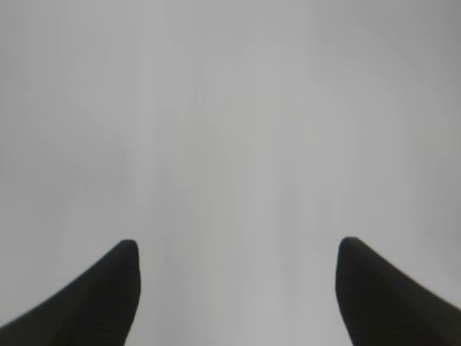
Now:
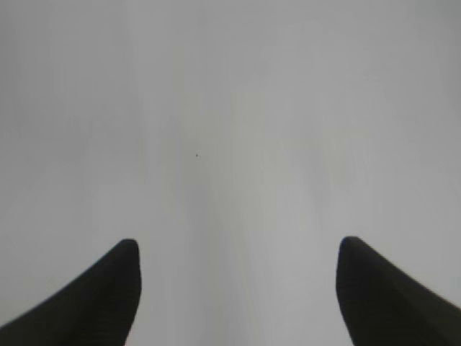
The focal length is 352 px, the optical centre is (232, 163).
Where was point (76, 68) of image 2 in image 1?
[39, 181]
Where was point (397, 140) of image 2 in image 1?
[322, 283]
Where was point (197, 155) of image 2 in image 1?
hidden
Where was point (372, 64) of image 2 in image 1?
[302, 212]
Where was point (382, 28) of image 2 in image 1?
[311, 184]
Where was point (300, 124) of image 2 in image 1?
[238, 257]
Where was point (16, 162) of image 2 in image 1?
out of view
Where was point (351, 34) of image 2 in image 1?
[285, 186]
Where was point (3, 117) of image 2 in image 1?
out of view
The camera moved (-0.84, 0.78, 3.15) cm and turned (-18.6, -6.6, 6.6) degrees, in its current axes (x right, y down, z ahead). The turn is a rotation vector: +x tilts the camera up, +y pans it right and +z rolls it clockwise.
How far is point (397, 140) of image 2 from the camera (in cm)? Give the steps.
Match in image 1: (322, 283)
Lens distortion: small
Corrected for the turn = (322, 283) rotated by (18.6, 6.6, -6.6) degrees = (368, 154)
Shift in x = 368 − 397 = -29 px
Pixels from centre = 368 − 232 = 136 px
Depth = (focal length × move right − pixels from centre × move ahead) ÷ shift = (352 × (-0.84) − 136 × 3.15) ÷ (-29) = (-295.68 − 428.4) ÷ (-29) = -724.08 ÷ (-29) = 25.0 cm
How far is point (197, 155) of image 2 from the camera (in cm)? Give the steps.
Match in image 1: hidden, so can't triangulate
Depth by eye ≈ 29.6 cm
